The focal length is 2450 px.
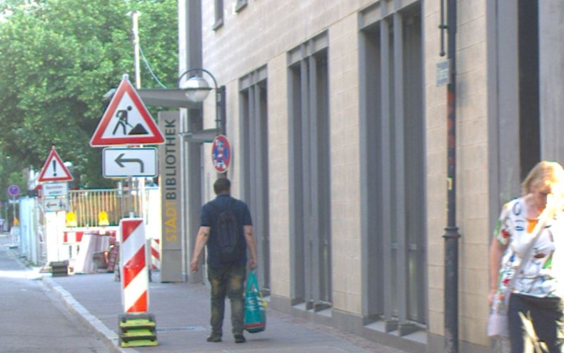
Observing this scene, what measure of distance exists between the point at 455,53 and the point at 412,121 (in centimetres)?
279

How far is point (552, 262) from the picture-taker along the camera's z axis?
1432cm

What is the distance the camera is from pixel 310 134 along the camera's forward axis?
32.0 meters

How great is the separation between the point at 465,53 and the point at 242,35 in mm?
19570

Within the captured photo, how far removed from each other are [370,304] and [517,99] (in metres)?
7.76

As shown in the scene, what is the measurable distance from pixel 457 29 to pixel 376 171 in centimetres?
490

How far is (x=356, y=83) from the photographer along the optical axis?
27.6m

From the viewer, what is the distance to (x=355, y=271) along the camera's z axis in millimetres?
27967

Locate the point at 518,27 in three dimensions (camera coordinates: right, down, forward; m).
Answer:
(1.86, -1.17, 19.40)

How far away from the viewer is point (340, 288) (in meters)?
29.8

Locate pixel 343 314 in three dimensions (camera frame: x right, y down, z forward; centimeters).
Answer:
(73, 163, 2910)

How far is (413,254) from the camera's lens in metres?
24.5

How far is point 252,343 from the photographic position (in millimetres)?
25852

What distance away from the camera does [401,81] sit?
25.9m

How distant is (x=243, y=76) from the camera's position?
40893 mm

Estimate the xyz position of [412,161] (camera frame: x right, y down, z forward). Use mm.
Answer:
(1295, -148, 24410)
